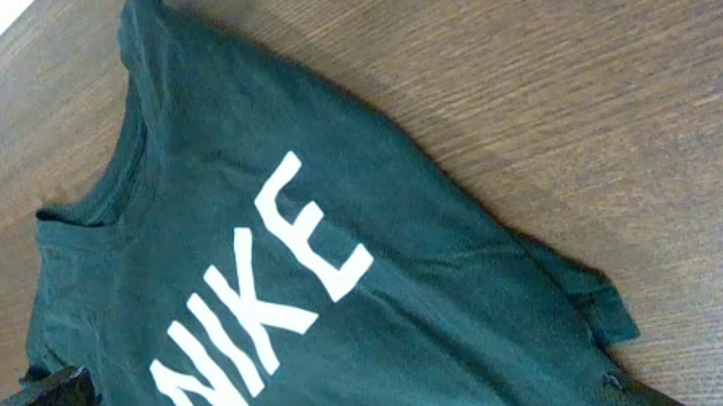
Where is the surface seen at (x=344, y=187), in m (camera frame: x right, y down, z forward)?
(-0.010, -0.008, 0.289)

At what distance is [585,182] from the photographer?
243 mm

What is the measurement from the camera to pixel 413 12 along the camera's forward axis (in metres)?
0.267

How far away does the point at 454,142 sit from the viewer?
10.56 inches

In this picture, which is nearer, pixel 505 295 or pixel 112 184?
pixel 505 295

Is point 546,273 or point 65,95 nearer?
point 546,273

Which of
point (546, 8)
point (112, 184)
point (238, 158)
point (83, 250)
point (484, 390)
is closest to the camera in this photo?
point (546, 8)

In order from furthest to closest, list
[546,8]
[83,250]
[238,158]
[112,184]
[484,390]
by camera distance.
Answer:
[83,250] > [112,184] > [238,158] > [484,390] > [546,8]

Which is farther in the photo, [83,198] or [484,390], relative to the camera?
[83,198]

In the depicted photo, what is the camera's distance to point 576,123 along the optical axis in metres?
0.240

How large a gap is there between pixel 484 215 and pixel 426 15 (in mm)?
104

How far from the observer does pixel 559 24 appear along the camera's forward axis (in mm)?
237

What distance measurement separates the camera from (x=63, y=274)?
43.8 centimetres

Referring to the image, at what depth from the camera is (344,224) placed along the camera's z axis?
29.5 centimetres

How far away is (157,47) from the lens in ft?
1.052

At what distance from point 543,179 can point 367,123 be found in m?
0.092

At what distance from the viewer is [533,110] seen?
9.76 inches

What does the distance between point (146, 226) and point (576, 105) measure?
29.6 cm

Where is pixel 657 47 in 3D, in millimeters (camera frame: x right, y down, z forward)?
(123, -65, 221)

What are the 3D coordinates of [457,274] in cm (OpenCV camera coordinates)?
(4.8, 3.6, 26.2)

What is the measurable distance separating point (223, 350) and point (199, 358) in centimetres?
2.7

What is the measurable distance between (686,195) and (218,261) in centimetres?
26.7

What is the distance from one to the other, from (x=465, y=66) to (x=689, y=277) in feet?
0.452
